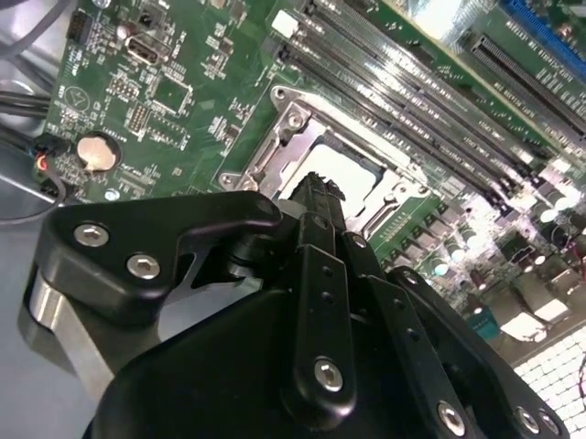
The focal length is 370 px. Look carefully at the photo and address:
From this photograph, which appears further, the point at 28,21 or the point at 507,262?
the point at 507,262

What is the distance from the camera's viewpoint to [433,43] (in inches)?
5.26

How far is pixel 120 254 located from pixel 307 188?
88mm

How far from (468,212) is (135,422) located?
8.07 inches

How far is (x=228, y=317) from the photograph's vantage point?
73mm

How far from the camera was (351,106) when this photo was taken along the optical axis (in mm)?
177

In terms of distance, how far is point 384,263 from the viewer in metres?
0.231

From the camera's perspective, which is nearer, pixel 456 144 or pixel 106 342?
pixel 106 342

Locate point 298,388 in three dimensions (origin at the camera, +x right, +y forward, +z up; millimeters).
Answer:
(1, 59, -28)

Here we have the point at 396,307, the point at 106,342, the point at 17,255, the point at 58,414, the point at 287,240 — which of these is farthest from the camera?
the point at 58,414

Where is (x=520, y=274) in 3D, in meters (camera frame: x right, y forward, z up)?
(0.148, 0.232, -0.037)

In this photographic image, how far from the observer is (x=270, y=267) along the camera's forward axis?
112 millimetres

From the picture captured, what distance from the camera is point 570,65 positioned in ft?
0.528

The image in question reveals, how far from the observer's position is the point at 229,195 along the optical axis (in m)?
0.106

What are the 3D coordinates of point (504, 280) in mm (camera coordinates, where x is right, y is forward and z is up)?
(140, 235, -41)

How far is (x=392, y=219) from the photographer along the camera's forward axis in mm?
213

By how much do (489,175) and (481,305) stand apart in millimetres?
95

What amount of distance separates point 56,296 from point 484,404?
9.5 cm

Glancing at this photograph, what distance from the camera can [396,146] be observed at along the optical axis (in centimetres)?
18.8

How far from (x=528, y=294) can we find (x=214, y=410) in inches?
9.05

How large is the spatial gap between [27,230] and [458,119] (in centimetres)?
22.6

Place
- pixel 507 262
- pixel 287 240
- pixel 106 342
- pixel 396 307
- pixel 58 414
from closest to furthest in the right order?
pixel 106 342 < pixel 396 307 < pixel 287 240 < pixel 507 262 < pixel 58 414
